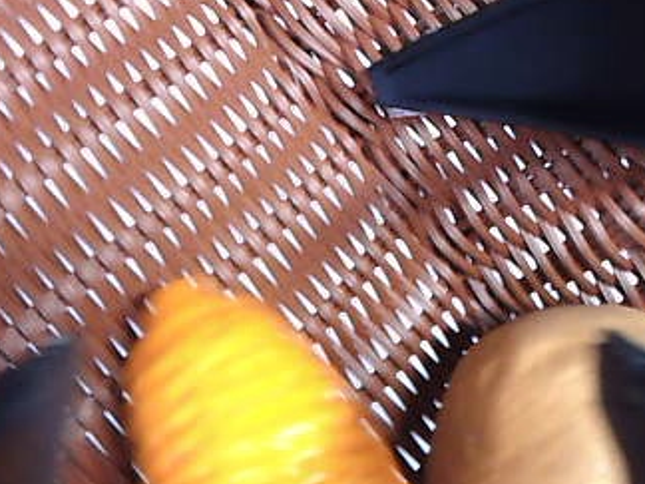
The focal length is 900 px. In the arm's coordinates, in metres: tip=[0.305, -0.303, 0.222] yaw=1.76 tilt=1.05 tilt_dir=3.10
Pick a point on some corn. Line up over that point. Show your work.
Corn: pixel (287, 481)
Going straight down, the gripper lands at: (235, 479)
Error right in the picture ≈ 0.010 m
Error up in the picture ≈ 0.000 m
Picture right, in the arm's axes = (cos(yaw), sin(yaw)) = (cos(1.76), sin(1.76)) = (-0.188, 0.982)
Picture up, in the arm's axes = (-sin(yaw), cos(yaw)) = (-0.982, -0.188)
Move = error right × picture right + error up × picture up = 0.010 × (-0.188, 0.982) + 0.000 × (-0.982, -0.188) = (-0.002, 0.010) m
Target = tip + move = (0.305, -0.303) + (-0.002, 0.010) = (0.303, -0.293) m
Distance to move = √((-0.002)² + 0.010²) = 0.010 m
Lined up to begin with (within 0.02 m)? 0.010 < 0.02, so yes
